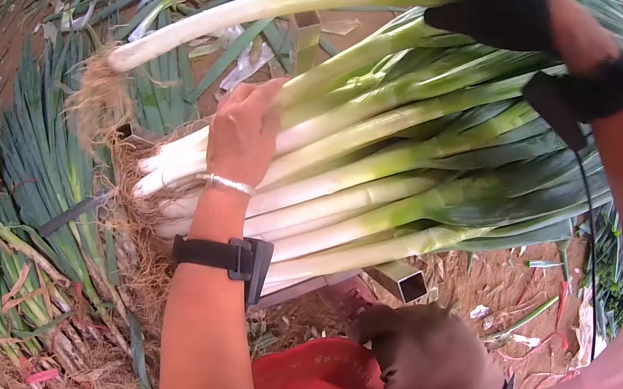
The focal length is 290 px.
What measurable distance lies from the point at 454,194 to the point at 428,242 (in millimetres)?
58

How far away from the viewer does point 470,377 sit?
9.30 inches

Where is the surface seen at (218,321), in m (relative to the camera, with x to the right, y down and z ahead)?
(-0.074, 0.099, 0.203)

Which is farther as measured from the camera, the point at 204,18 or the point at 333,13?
the point at 333,13

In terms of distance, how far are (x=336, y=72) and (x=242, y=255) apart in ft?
0.70

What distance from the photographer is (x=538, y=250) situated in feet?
2.43

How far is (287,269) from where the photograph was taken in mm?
339

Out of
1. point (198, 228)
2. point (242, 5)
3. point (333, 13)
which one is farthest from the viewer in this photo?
point (333, 13)

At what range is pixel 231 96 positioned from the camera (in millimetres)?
295

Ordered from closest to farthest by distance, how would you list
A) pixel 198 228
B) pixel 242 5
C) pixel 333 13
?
pixel 242 5, pixel 198 228, pixel 333 13

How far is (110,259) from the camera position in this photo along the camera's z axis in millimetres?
553

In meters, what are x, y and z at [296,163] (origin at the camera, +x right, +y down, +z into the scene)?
(-0.016, -0.033, 0.306)

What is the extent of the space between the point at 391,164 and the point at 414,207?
0.169 feet

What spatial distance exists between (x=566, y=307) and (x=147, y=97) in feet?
5.06

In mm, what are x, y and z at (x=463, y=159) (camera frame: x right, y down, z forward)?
(159, -36, 275)

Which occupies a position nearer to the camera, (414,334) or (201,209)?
(201,209)

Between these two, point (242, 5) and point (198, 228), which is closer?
point (242, 5)

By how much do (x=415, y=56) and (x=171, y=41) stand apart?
0.26 meters

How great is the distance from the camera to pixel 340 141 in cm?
29.3

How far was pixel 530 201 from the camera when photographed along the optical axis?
0.24 metres

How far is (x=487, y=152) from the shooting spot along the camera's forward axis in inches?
10.47

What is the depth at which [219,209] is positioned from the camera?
24.8cm

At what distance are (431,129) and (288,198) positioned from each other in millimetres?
171
